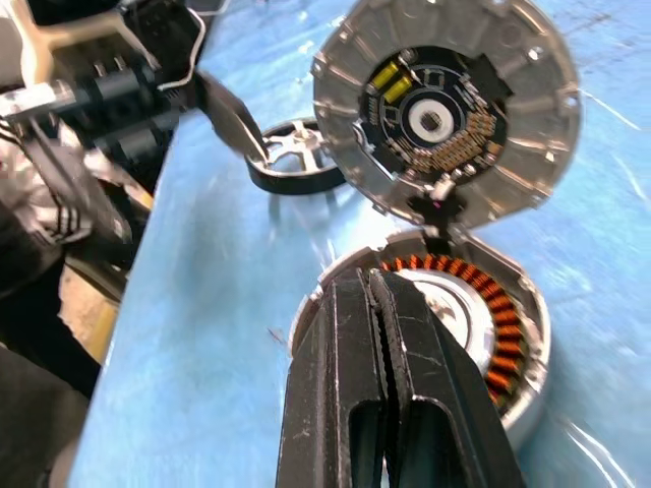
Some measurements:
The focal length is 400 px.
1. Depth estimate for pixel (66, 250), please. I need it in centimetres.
98.8 centimetres
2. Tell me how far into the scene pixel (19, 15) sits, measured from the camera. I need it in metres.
0.178 metres
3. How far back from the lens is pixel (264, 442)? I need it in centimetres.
17.2 centimetres
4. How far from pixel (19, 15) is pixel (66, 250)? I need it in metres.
0.956 metres
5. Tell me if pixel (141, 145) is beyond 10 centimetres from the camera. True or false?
true
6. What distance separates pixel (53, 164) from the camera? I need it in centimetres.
18.4 centimetres
